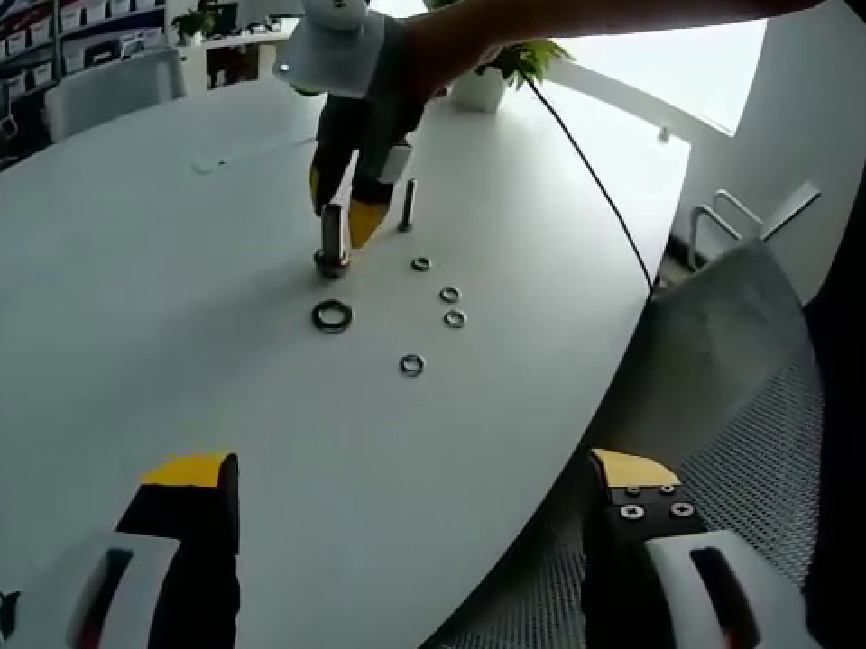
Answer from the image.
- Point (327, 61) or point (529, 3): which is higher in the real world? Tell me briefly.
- It's point (529, 3).
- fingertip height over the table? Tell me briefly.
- The drop is 112 mm.
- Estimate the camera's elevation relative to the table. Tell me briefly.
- The camera is at 232 mm.
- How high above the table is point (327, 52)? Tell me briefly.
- It's 204 mm up.
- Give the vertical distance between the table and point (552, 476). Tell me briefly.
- Its height is 0 mm.
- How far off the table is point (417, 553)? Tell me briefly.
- Its height is 0 mm.
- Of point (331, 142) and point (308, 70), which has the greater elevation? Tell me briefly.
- Point (308, 70) is higher.
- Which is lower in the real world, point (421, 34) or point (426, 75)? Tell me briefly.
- Point (426, 75) is lower.
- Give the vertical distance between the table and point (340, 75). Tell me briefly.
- It's 189 mm up.
